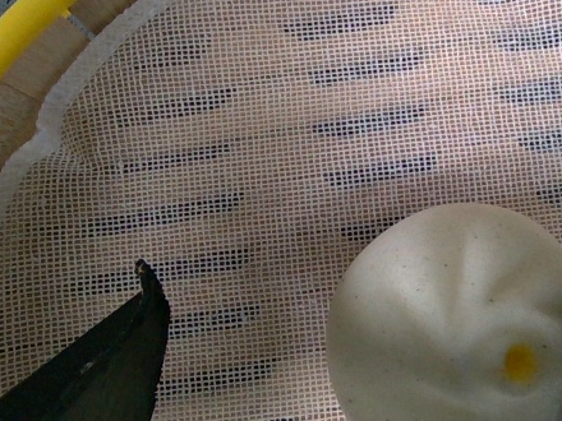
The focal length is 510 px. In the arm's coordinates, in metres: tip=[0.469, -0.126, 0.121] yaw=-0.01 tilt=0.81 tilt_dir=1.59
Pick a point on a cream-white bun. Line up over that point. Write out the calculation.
Cream-white bun: at (466, 347)
Spot straight below the gripper: (376, 302)
Offset right in the image ≈ 0.014 m
Offset up in the image ≈ -0.009 m
Image right, in the arm's axes = (cos(yaw), sin(yaw)) = (cos(-0.01), sin(-0.01)) = (1.000, -0.010)
Image up, in the arm's axes = (-sin(yaw), cos(yaw)) = (0.010, 1.000)
Move = offset right * image right + offset up * image up = 0.014 * (1.000, -0.010) + (-0.009) * (0.010, 1.000) = (0.014, -0.009) m
Target = tip + move = (0.469, -0.126) + (0.014, -0.009) = (0.483, -0.135) m
Distance to move = sqrt(0.014^2 + (-0.009)^2) = 0.017 m
Lined up before the move (within 0.02 m)? 0.017 < 0.02, so yes
